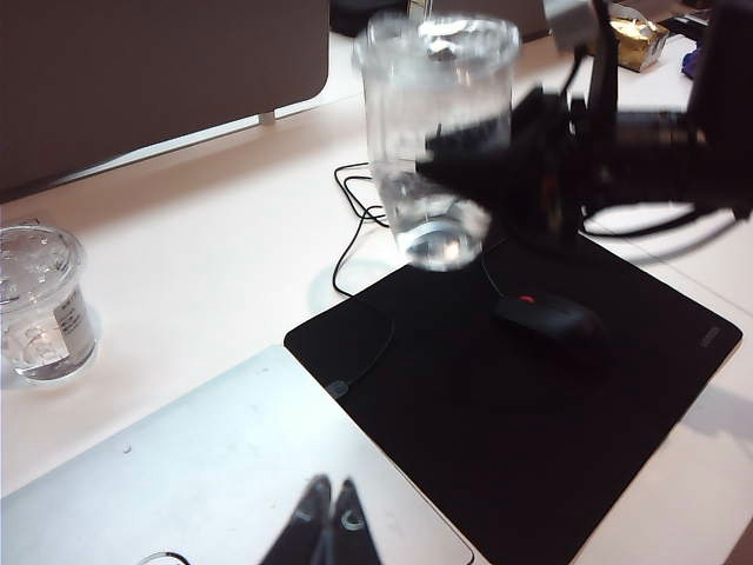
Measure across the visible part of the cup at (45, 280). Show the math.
True size ≈ 12.3 cm
Endpoints: (43, 226), (49, 380)
Apparent size = √((49 − 43)² + (380 − 226)²) = 154 px
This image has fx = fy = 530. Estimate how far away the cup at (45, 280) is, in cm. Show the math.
Distance from the camera = focal length × true size / apparent size = 530 × 12.3 / 154 = 42.3 cm
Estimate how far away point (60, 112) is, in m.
0.562
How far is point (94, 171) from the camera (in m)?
0.648
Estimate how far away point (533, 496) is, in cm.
39.9
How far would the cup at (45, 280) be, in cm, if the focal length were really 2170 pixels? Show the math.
Distance from the camera = focal length × true size / apparent size = 2170 × 12.3 / 154 = 173.3 cm
